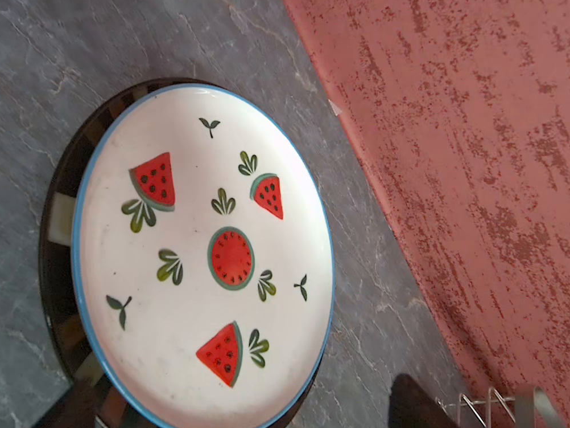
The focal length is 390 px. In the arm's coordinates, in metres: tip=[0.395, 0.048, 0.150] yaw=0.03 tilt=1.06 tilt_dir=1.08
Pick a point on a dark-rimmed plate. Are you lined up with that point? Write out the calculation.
Dark-rimmed plate: pixel (53, 296)
Where the gripper would land if lowered straight down: (48, 377)
Offset right in the picture ≈ -0.012 m
Offset up in the picture ≈ 0.032 m
Picture right, in the arm's axes = (cos(yaw), sin(yaw)) = (cos(0.03), sin(0.03)) = (1.000, 0.030)
Picture up, in the arm's axes = (-sin(yaw), cos(yaw)) = (-0.030, 1.000)
Move = offset right · picture right + offset up · picture up = -0.012 · (1.000, 0.030) + 0.032 · (-0.030, 1.000) = (-0.013, 0.032) m
Target = tip + move = (0.395, 0.048) + (-0.013, 0.032) = (0.382, 0.080) m
Length of the move = √((-0.013)² + 0.032²) = 0.035 m
Lined up (within 0.02 m)? 0.035 ≥ 0.02, so no
